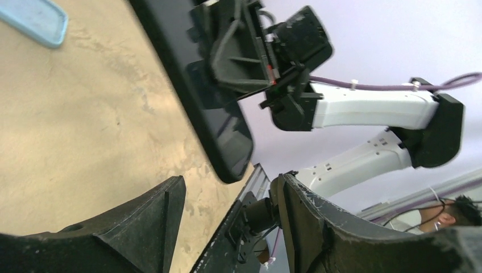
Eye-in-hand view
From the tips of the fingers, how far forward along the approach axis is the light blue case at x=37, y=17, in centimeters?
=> about 23.9 centimeters
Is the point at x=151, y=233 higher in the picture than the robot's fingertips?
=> no
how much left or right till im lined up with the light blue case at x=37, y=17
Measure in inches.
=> 10.0 inches to the left
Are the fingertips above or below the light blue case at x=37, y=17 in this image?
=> below
